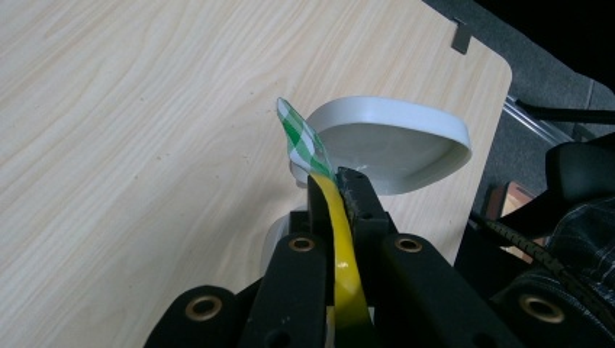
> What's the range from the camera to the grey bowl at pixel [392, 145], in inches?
Around 5.7 inches.
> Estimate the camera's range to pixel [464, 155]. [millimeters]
Roughly 133 millimeters from the viewpoint.
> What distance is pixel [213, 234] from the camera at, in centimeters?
I'd estimate 25.6 centimeters.
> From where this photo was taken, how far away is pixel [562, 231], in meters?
0.250 meters.
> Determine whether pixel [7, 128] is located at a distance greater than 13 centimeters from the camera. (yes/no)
yes
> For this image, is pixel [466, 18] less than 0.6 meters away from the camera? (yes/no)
no
